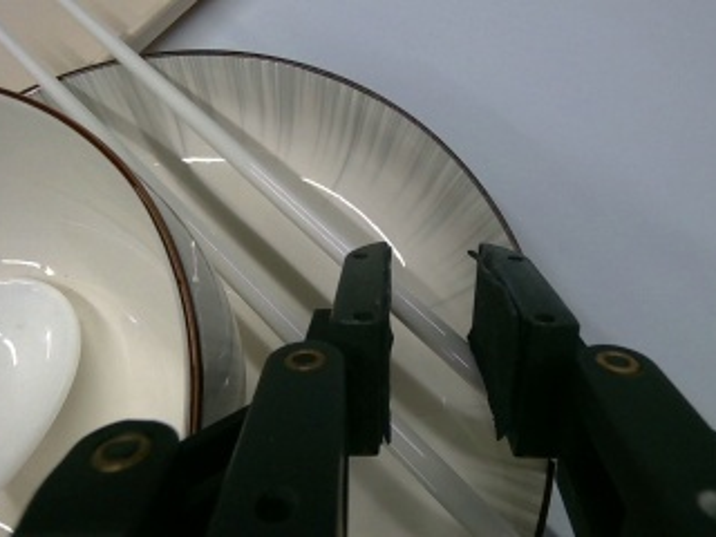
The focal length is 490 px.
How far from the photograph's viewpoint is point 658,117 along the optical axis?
6.34 inches

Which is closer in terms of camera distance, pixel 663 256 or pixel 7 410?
pixel 7 410

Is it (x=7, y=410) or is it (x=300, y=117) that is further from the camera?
(x=300, y=117)

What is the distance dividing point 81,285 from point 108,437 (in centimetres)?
8.0

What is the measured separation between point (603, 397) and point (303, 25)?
0.167 metres

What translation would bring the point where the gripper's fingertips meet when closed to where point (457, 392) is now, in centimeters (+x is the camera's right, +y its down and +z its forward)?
(1.0, 2.6, 1.6)

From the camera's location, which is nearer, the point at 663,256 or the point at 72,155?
the point at 72,155

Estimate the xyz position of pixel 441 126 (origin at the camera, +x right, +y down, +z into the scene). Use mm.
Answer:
(29, -49, 165)

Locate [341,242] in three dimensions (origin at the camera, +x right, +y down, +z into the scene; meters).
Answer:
(-0.005, -0.008, 0.145)

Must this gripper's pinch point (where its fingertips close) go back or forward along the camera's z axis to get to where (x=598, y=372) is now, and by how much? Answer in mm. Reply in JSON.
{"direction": "back", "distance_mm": 45}

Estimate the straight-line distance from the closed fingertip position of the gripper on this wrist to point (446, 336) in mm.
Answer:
11

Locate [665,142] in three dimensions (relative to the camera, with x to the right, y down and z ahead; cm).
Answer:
(10.5, -4.3, 15.9)

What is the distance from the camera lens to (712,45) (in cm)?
16.7

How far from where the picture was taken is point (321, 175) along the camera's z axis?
14.8cm

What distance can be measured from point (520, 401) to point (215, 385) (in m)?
0.045

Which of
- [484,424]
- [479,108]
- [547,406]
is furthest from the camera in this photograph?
[479,108]

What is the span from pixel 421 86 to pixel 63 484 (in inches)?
6.10

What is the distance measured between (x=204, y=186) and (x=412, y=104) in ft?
0.246

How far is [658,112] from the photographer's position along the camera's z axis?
0.161 metres

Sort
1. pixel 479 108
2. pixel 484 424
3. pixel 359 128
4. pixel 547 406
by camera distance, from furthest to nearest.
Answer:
pixel 479 108
pixel 359 128
pixel 484 424
pixel 547 406

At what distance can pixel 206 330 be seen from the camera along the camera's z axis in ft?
0.245

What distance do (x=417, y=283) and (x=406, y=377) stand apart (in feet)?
0.087

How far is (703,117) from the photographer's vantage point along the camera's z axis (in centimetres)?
16.0

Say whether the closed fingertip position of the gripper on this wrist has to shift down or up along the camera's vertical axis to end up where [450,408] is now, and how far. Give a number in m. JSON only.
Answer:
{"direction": "down", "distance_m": 0.030}

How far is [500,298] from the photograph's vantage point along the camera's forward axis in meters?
0.083

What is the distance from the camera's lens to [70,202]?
10.6 centimetres

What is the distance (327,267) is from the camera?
0.146 m
